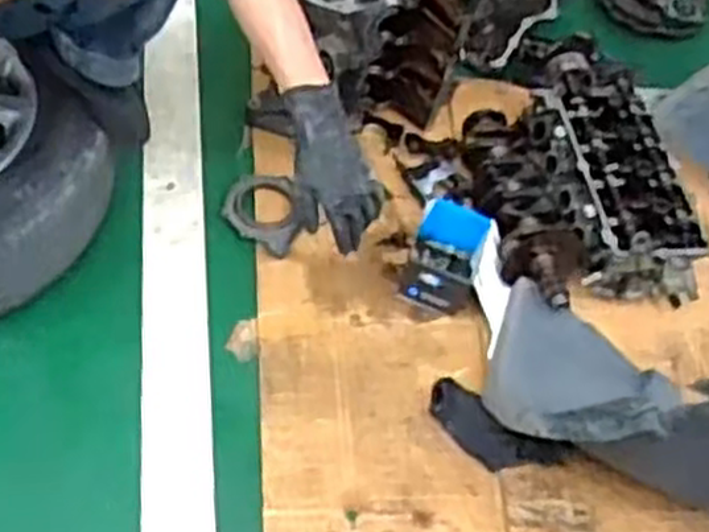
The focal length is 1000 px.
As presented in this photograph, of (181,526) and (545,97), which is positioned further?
(545,97)

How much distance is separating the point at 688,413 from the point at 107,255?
88.5 cm

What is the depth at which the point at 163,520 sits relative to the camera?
136.4cm

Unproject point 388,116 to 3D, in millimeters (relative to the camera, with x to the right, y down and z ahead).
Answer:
(63, -281, 1892)

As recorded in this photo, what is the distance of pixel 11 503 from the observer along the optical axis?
1.340 meters

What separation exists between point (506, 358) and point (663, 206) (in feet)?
1.329

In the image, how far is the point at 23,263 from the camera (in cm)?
143.0

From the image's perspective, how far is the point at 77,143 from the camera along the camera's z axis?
1486 millimetres

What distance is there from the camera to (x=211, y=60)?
6.190 feet

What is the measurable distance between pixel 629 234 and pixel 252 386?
67.9 cm

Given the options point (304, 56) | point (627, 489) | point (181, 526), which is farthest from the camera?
point (627, 489)

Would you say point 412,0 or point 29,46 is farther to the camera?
point 412,0

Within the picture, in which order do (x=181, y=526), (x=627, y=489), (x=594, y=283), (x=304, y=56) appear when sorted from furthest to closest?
1. (x=594, y=283)
2. (x=627, y=489)
3. (x=181, y=526)
4. (x=304, y=56)

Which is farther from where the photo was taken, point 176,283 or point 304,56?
point 176,283

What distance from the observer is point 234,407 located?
4.867 ft

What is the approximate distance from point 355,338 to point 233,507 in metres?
0.347

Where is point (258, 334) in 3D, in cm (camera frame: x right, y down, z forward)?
(-15.2, 10.7, 155.6)

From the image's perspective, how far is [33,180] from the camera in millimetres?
1419

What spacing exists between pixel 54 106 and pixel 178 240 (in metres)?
0.302

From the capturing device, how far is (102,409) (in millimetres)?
1454

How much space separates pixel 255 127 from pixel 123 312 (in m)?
0.477

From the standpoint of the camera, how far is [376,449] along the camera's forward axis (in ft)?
4.860

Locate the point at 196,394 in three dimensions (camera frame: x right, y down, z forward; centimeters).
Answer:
(-24.0, 19.3, 149.5)
